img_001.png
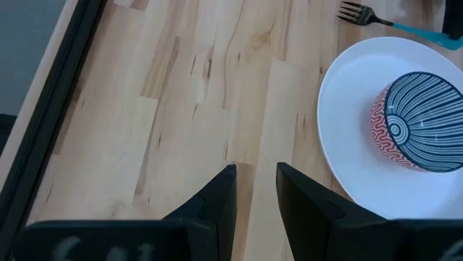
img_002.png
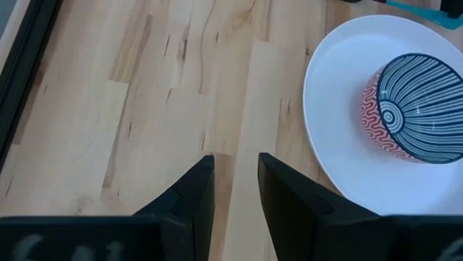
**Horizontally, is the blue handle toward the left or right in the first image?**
right

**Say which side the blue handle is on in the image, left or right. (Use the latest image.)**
right

